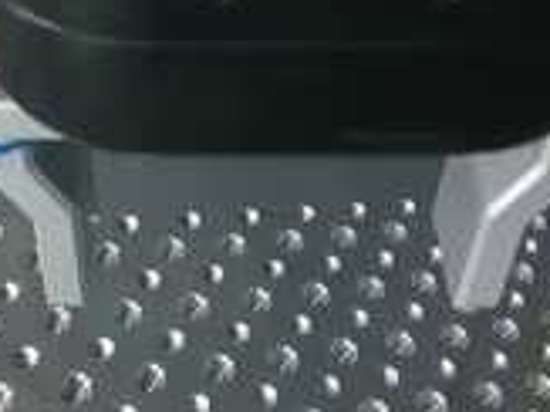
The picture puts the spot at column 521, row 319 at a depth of 32.5 centimeters.
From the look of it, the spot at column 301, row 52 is 8.5 centimeters from the camera.
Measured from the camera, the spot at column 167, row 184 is 30.3 centimeters away.
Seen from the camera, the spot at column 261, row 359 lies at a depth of 27.3 centimeters.
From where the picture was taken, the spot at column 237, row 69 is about 8.6 centimeters away.
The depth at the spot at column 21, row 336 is 24.8 centimeters.
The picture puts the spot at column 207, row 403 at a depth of 25.7 centimeters.
